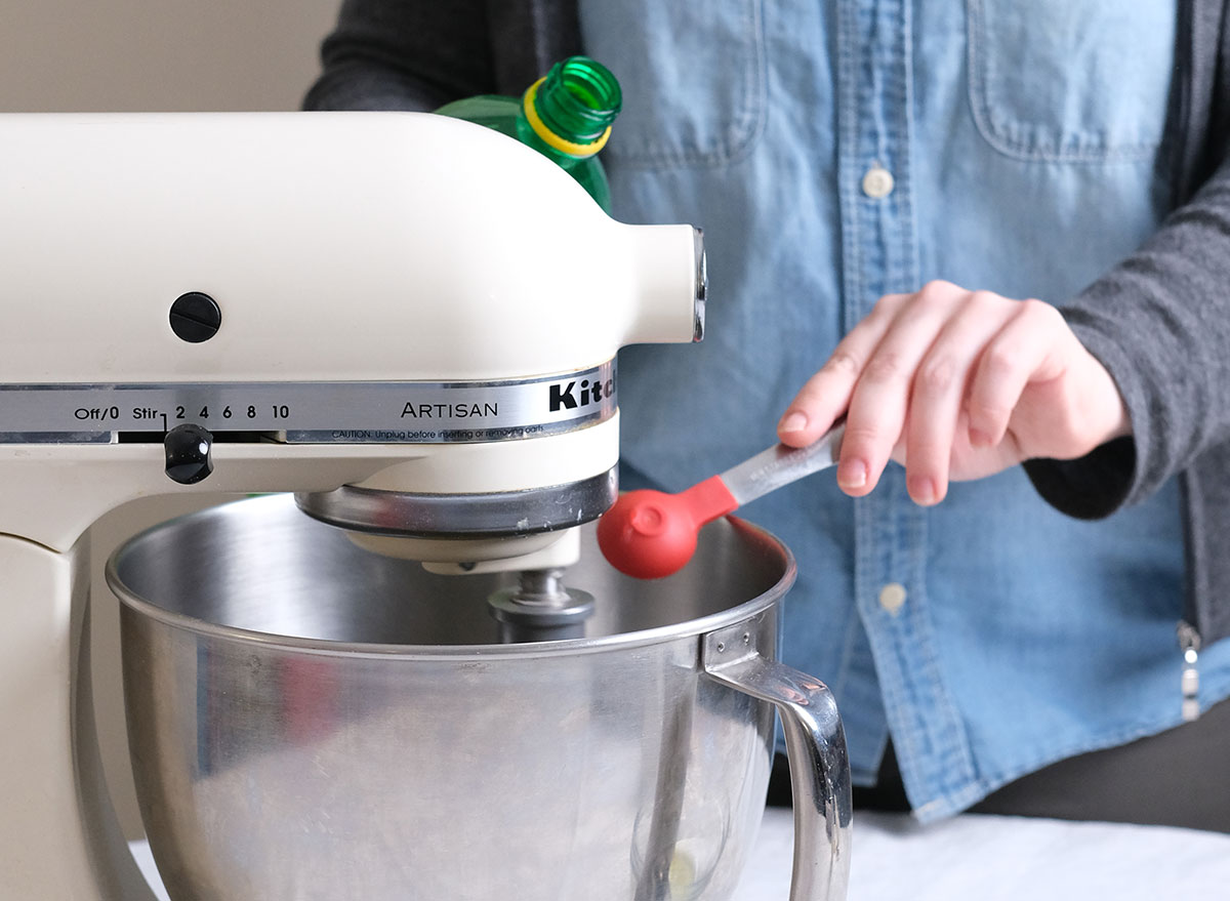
- the measuring spoon at (682, 516) distance to camera: 27.1 inches
- the spoon handle at (781, 466) to the bowl rim at (439, 651) depth separation: 5.2 inches
- the green plastic bottle depth (from camera): 25.5 inches
- depth of the chrome band on mixer at (462, 508): 23.4 inches
- proximity winner point (889, 253) vs point (405, 456): point (405, 456)
- depth reading for point (390, 580): 29.7 inches
- the spoon handle at (781, 466) → the chrome band on mixer at (462, 508) length: 5.7 inches
- the measuring spoon at (682, 516) to the green plastic bottle at (556, 118) straight line: 5.9 inches
